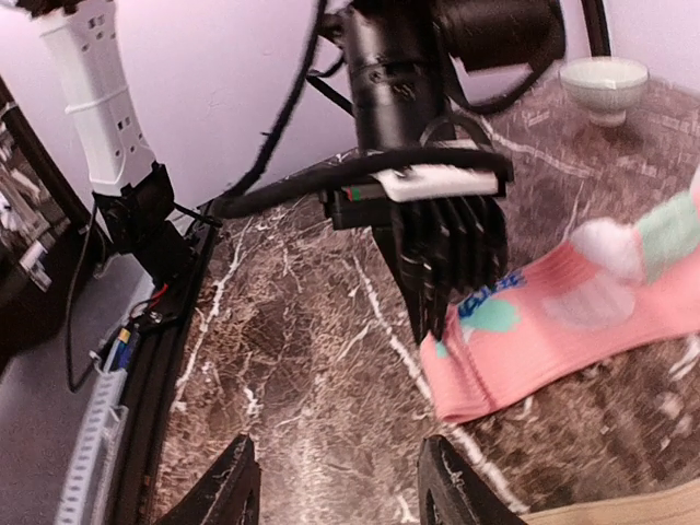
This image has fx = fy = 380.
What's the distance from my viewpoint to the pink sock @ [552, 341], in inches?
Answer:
7.5 inches
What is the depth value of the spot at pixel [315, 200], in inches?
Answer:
17.9 inches
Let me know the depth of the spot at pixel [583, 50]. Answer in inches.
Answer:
20.1 inches
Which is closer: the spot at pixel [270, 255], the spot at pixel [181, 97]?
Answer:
the spot at pixel [270, 255]
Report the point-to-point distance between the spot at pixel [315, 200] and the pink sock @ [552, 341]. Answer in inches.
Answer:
13.0 inches
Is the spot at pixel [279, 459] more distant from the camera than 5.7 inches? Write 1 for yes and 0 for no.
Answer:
1
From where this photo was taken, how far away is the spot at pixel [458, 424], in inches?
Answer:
7.3 inches
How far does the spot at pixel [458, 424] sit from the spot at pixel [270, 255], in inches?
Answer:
10.7 inches
